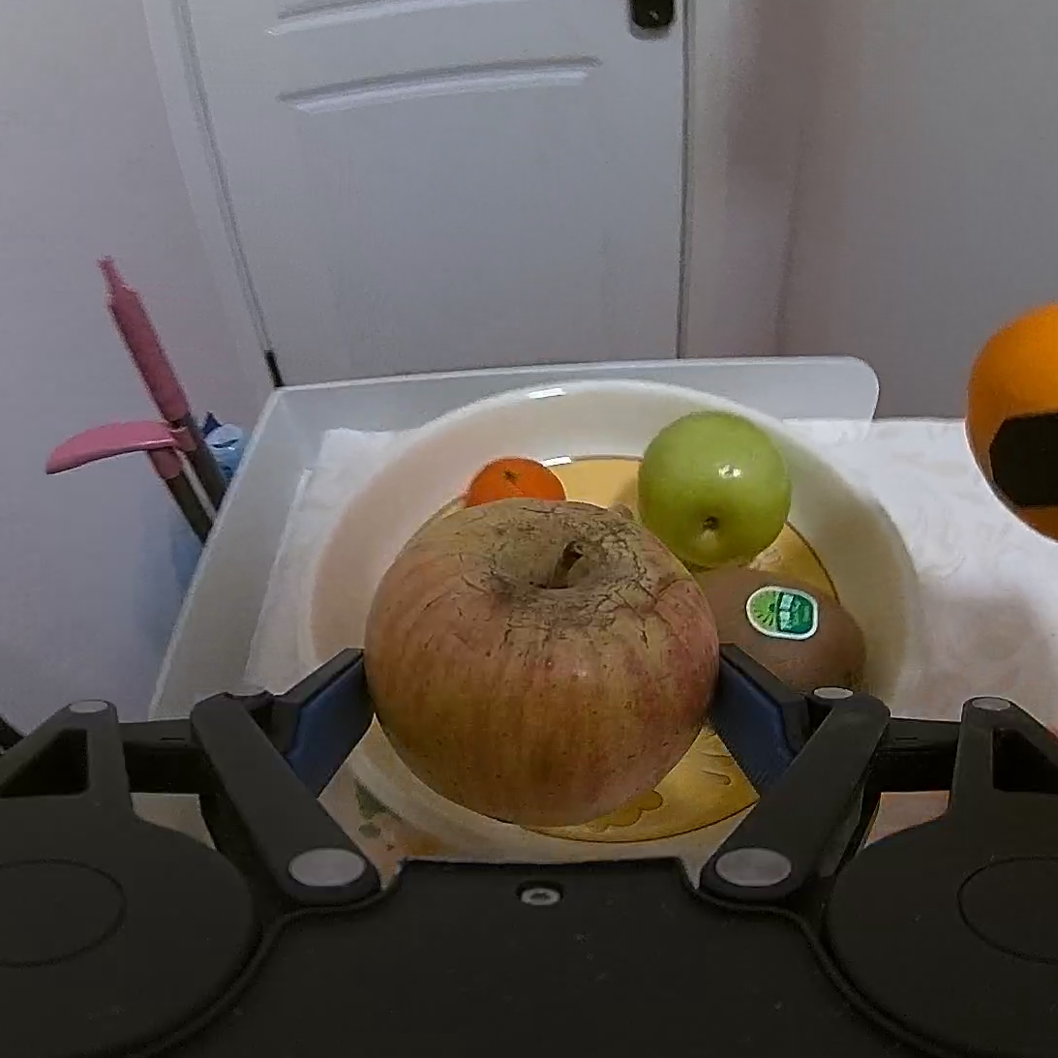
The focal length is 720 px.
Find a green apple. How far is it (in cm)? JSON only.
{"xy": [714, 491], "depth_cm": 22.8}
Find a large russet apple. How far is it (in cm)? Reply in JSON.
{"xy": [537, 644], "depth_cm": 11.6}
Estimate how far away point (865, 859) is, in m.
0.06
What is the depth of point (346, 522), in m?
0.24
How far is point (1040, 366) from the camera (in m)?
0.12
